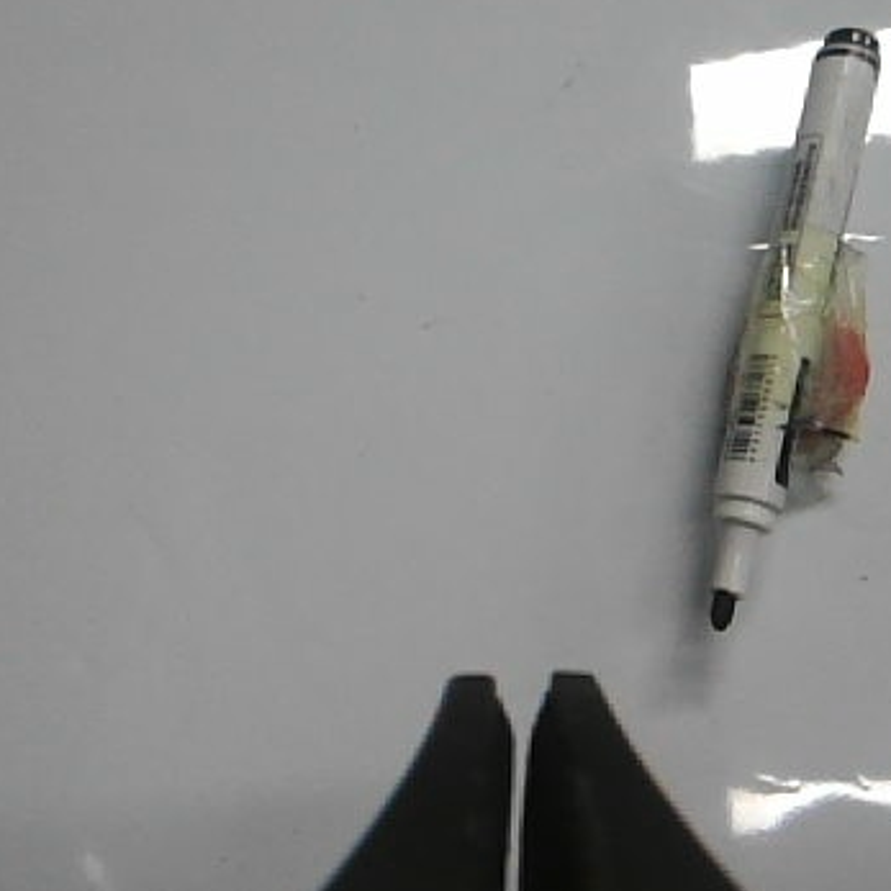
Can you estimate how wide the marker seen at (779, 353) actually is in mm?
16 mm
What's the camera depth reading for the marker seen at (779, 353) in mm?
262 mm
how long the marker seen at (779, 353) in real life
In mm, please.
135 mm
